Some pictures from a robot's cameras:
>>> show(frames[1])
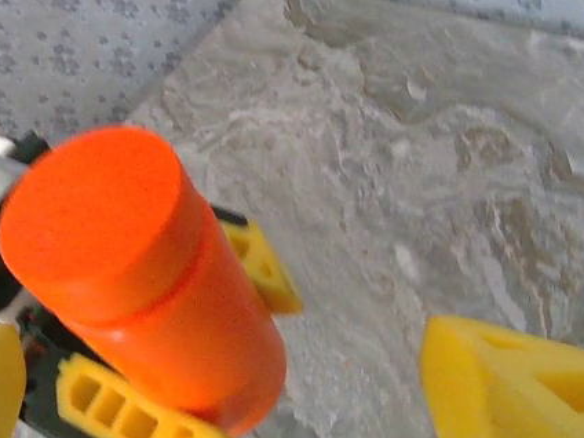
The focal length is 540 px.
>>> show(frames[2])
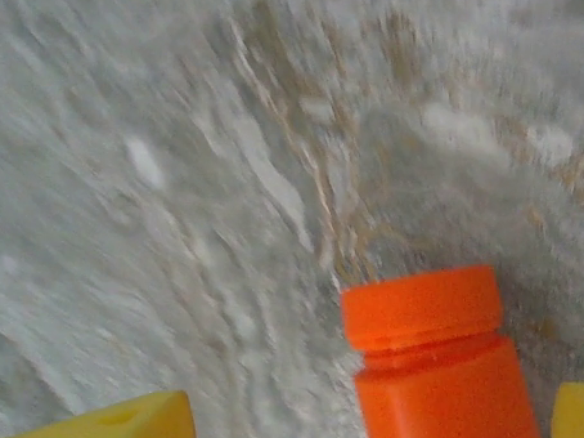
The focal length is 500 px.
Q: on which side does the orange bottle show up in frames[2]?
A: right
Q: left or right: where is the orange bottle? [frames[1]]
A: left
